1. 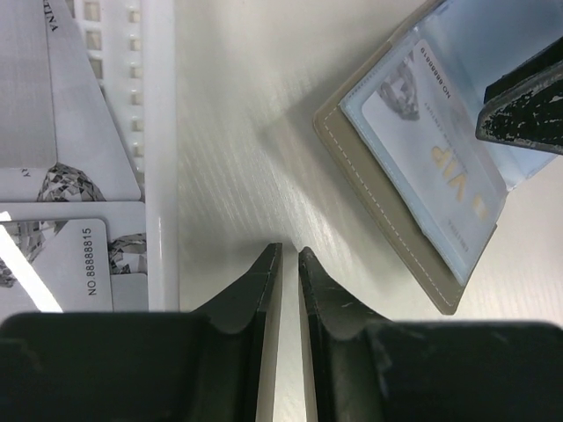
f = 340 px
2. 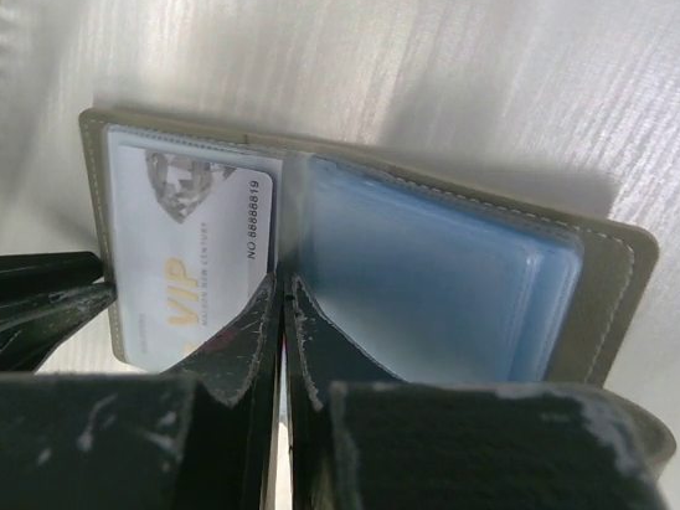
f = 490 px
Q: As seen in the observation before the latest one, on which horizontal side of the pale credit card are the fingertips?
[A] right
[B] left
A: A
